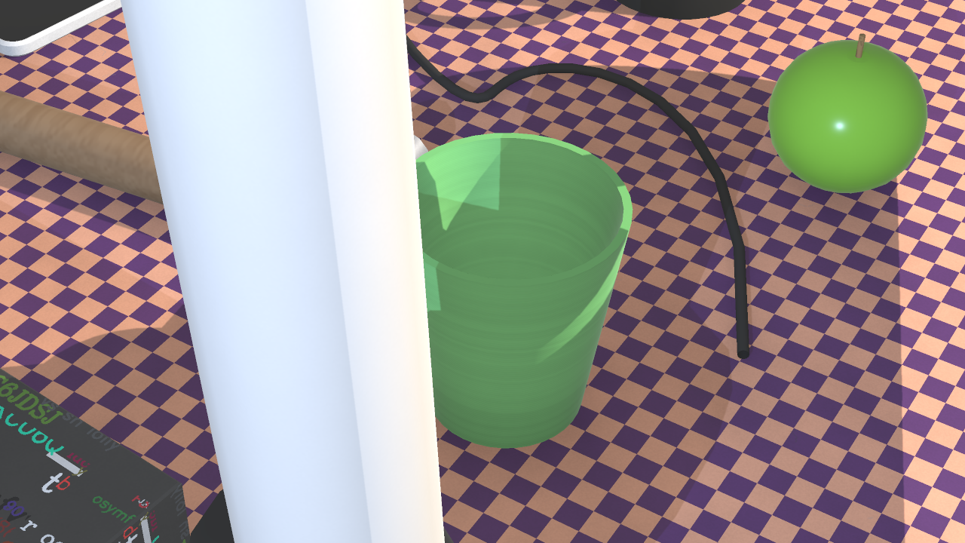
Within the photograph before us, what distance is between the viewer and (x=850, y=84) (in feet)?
2.189

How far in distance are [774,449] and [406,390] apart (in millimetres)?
280

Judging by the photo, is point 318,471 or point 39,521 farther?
point 39,521

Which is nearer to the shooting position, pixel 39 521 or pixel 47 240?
pixel 39 521

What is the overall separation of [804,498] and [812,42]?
0.951 ft

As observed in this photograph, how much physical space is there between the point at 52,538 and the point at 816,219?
0.350 m

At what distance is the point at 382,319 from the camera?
12.83 inches

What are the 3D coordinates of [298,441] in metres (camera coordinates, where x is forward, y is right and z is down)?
(0.339, -0.037, 0.035)

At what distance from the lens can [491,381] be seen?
56.4cm

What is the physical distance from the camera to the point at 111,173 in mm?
684

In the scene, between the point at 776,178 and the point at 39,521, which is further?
the point at 776,178

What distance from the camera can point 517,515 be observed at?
0.569m

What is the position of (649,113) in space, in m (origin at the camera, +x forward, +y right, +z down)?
(0.748, 0.075, -0.071)

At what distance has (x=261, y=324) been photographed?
1.043 feet

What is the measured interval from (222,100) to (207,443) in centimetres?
32.7

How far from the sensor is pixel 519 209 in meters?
0.600

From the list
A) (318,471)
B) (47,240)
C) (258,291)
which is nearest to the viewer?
(258,291)

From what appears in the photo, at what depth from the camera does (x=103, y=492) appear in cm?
49.9

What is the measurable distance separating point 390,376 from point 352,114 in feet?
0.221

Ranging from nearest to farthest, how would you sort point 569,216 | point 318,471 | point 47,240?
point 318,471 → point 569,216 → point 47,240

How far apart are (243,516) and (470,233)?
0.820 ft

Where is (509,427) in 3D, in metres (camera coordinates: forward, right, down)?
(0.583, 0.009, 0.055)

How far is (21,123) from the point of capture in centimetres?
69.7
